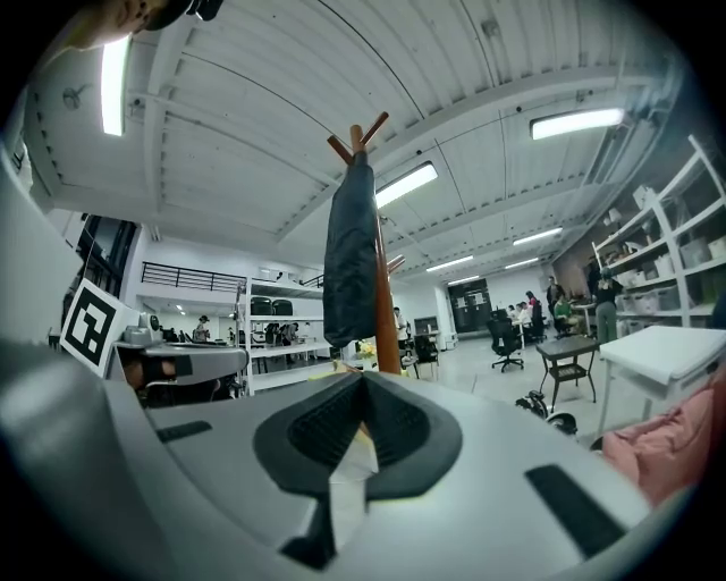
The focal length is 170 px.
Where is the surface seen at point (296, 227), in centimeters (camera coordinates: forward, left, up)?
(225.4, 95.9, 88.1)

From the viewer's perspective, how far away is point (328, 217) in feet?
7.898

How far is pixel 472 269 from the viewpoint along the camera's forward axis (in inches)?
182.35

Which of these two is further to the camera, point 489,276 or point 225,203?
point 489,276

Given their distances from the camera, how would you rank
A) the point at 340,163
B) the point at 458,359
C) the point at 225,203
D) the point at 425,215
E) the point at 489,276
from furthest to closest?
the point at 489,276 → the point at 458,359 → the point at 425,215 → the point at 225,203 → the point at 340,163

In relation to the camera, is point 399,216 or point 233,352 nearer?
point 233,352

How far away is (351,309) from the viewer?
17.7cm

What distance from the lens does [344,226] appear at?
20.0 centimetres

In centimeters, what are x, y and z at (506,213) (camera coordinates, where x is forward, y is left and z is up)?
(238.8, -254.1, 135.5)

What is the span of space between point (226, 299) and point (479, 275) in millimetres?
9061

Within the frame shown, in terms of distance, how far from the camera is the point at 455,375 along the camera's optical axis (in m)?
2.795

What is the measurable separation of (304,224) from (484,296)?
17.320 feet

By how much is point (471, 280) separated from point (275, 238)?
5375mm

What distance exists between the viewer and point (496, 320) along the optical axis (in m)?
2.531

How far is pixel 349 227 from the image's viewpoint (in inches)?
7.80

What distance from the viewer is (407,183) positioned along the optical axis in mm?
1433

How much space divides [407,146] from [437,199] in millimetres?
1152

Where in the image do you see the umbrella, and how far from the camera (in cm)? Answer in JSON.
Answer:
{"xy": [349, 255], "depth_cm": 18.9}
